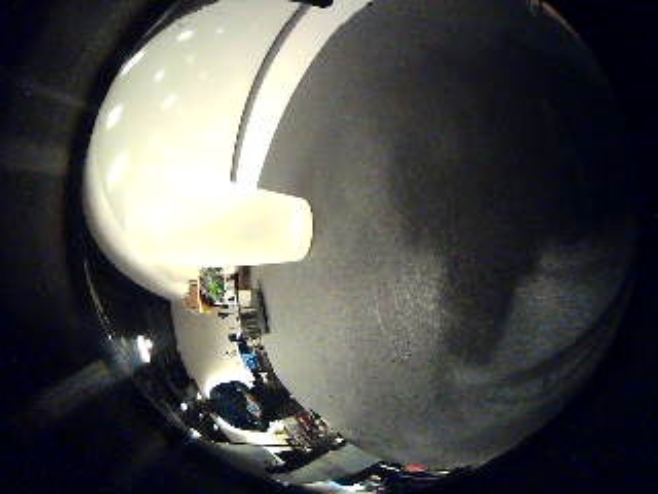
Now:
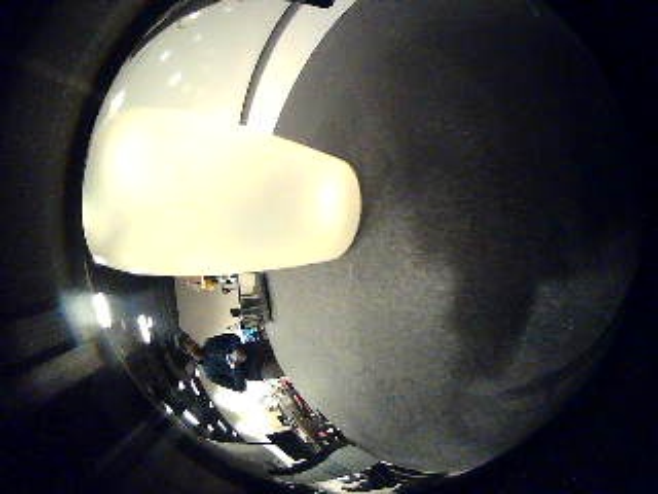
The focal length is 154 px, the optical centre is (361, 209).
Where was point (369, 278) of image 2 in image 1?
[317, 269]
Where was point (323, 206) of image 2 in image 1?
[286, 227]
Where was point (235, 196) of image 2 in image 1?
[243, 223]
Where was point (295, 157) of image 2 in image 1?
[270, 203]
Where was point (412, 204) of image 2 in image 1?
[331, 223]
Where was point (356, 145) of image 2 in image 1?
[311, 187]
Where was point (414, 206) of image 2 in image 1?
[331, 224]
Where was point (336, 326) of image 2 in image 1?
[306, 310]
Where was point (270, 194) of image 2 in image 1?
[258, 222]
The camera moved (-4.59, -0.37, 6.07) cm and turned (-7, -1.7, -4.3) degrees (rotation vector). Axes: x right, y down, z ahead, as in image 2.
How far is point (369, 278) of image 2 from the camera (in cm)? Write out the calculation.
Match in image 1: (317, 269)
Lens distortion: small
With the camera's turn undone = (317, 269) rotated by (7, 1.7, 4.3) degrees = (320, 245)
Disparity in x = 320 - 369 = -49 px
Pixels from centre = 320 - 361 = -41 px
Depth = (focal length * move right - pixels from centre * move ahead) / disparity = (154 * (-4.59) - (-41) * 6.07) / (-49) = (-706.86 - (-248.87)) / (-49) = -457.99 / (-49) = 9.3 cm
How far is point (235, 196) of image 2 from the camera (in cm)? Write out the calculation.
Match in image 1: (243, 223)
Lens distortion: too large to triangulate
Depth: about 4.1 cm
